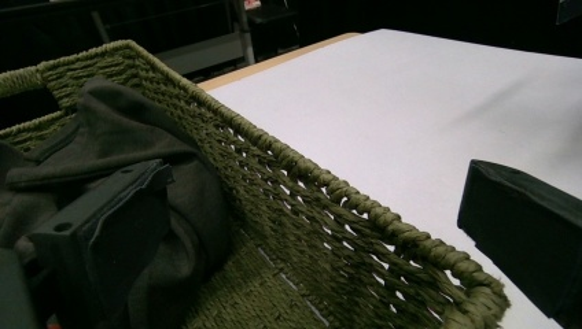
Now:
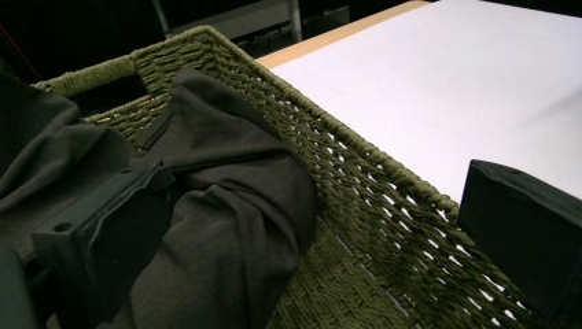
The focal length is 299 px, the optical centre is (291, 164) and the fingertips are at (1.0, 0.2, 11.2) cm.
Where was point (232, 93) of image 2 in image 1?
[145, 102]
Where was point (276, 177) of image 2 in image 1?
[181, 181]
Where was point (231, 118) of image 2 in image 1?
[142, 127]
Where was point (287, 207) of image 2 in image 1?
[188, 211]
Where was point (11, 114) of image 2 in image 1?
out of view
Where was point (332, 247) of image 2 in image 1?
[252, 259]
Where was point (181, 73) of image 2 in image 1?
[90, 82]
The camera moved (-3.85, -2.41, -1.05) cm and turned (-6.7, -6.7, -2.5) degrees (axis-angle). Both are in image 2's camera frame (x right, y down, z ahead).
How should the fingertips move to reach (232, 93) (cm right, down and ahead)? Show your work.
Same point in image 1: (145, 102)
Lens distortion: small
Without the rotation = (145, 102) rotated by (6.7, 6.7, 2.5) degrees = (186, 63)
Disparity in x = 186 - 232 = -46 px
Pixels from centre = 186 - 291 = -105 px
Depth = (focal length · move right - pixels from centre · move ahead) / disparity = (299 · (-3.85) - (-105) · (-1.05)) / (-46) = (-1151.15 - 110.25) / (-46) = -1261.4 / (-46) = 27.4 cm
Right of the camera = (x - centre x) · depth / focal length = (232 - 291) · 27.4 / 299 = -5.4 cm
Down from the camera = (y - centre y) · depth / focal length = (93 - 164) · 27.4 / 299 = -6.5 cm
Offset = (right, down, depth) - fingertips = (-5.4, -6.5, 27.4) - (1.0, 0.2, 11.2) = (-6.4, -6.7, 16.2) cm
Is that point where the fingertips would close? no
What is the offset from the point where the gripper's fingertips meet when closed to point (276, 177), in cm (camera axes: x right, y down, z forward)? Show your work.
Same point in image 1: (181, 181)
Lens distortion: small
Without the rotation = (181, 181) rotated by (6.7, 6.7, 2.5) degrees = (219, 142)
Disparity in x = 219 - 276 = -57 px
Pixels from centre = 219 - 291 = -72 px
Depth = (focal length · move right - pixels from centre · move ahead) / disparity = (299 · (-3.85) - (-72) · (-1.05)) / (-57) = (-1151.15 - 75.6) / (-57) = -1226.75 / (-57) = 21.5 cm
Right of the camera = (x - centre x) · depth / focal length = (276 - 291) · 21.5 / 299 = -1.1 cm
Down from the camera = (y - centre y) · depth / focal length = (177 - 164) · 21.5 / 299 = 0.9 cm
Offset = (right, down, depth) - fingertips = (-1.1, 0.9, 21.5) - (1.0, 0.2, 11.2) = (-2.1, 0.7, 10.3) cm
Is that point where the fingertips would close? no
